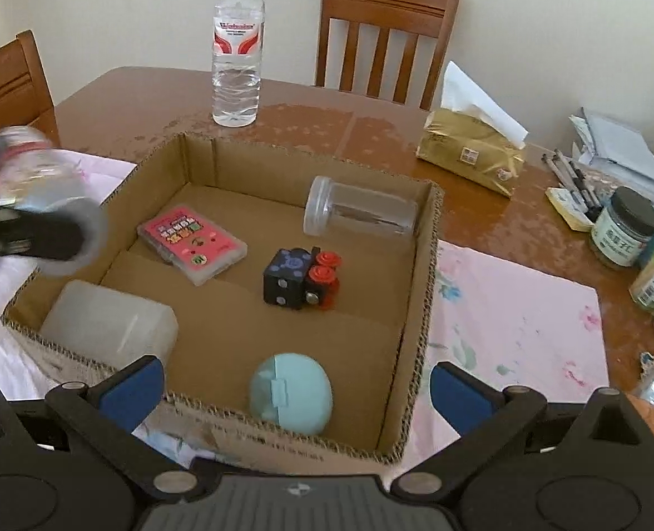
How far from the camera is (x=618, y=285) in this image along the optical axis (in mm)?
398

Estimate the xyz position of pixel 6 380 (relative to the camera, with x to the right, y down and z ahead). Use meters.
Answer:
(-0.249, 0.091, 0.243)

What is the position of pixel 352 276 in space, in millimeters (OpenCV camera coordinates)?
(21, 9, 342)

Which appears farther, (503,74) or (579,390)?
(503,74)

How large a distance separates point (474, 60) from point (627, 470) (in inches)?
50.62

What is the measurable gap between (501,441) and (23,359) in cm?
33.5

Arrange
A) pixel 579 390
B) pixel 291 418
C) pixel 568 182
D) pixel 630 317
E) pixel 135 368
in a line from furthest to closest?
pixel 568 182, pixel 630 317, pixel 579 390, pixel 291 418, pixel 135 368

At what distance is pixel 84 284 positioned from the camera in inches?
9.99

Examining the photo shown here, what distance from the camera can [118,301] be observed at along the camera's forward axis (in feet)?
0.81

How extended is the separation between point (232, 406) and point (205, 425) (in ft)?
0.18

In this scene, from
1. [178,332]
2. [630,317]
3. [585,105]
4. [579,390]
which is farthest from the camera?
[585,105]

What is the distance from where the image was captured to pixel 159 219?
1.128 feet

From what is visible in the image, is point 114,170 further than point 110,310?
Yes

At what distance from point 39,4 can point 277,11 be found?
3.485ft

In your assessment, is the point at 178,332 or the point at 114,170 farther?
the point at 114,170

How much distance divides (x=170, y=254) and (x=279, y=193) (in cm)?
12.6

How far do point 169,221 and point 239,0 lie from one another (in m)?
0.28

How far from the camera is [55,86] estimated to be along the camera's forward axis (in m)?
1.44

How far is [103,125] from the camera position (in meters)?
0.50

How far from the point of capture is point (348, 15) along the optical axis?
1.02 meters

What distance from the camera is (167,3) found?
3.679 ft

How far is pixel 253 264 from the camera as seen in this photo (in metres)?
0.34

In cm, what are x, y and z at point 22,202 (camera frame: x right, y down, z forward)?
(-12.0, -2.5, 13.1)
